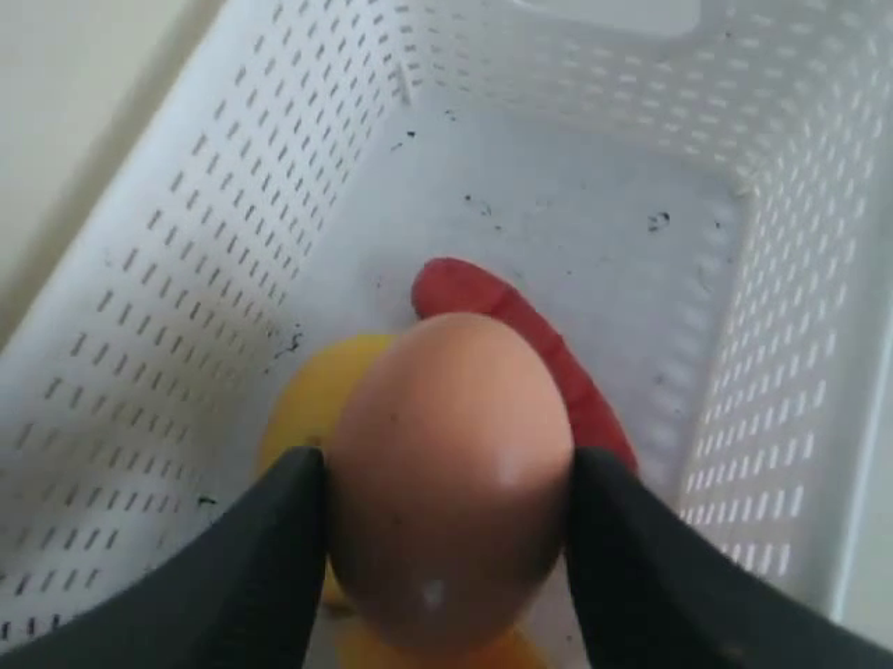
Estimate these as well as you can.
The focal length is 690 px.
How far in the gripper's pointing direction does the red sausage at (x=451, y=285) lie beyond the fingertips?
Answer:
Roughly 8.5 centimetres.
